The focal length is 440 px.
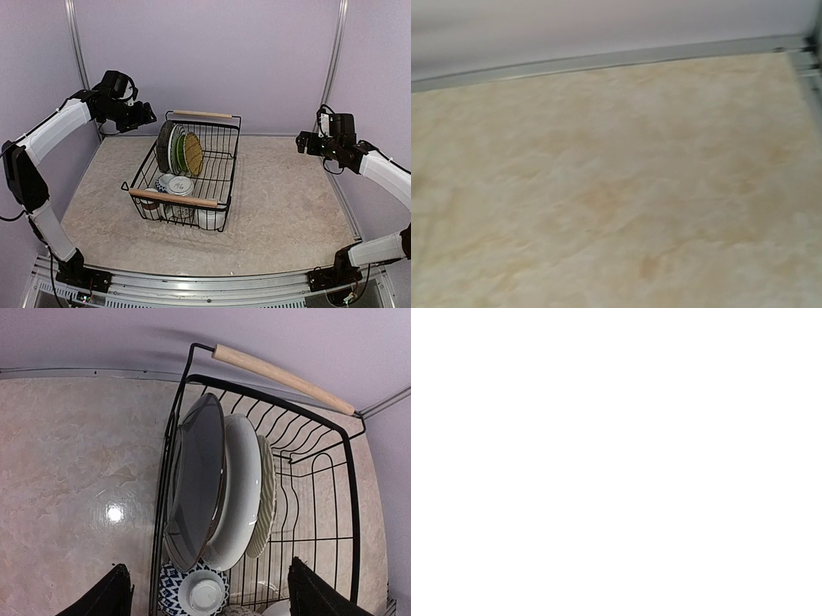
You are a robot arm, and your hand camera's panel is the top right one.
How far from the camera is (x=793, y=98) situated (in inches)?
17.07

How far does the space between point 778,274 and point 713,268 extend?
5.2 centimetres

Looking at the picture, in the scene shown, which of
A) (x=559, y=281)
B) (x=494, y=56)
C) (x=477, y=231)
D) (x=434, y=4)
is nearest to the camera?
(x=559, y=281)

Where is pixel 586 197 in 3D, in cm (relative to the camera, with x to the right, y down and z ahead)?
(-2.7, 3.9, 38.9)

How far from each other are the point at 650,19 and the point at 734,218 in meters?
0.245

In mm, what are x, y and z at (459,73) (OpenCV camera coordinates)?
(-192, -99, 515)

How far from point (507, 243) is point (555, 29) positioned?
0.247 metres

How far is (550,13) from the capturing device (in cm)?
46.4

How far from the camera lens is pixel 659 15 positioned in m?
0.478

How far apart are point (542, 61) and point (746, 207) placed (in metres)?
0.291

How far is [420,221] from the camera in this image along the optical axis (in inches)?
15.29

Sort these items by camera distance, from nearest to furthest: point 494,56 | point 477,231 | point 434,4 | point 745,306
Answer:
point 745,306
point 477,231
point 434,4
point 494,56

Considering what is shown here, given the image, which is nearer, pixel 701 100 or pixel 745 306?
pixel 745 306

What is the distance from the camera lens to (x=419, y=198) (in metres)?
0.404

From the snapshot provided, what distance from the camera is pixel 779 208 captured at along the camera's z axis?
364mm

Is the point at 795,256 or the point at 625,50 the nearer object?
the point at 795,256

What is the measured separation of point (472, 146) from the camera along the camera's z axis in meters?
0.437

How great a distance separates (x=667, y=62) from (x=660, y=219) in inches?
7.57

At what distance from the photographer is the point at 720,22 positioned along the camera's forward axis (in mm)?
493

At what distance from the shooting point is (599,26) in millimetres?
485

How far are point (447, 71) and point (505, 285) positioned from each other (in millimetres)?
297

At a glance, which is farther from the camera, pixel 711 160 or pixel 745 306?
pixel 711 160

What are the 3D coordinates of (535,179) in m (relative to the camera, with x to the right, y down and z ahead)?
(-0.075, 0.024, 0.405)
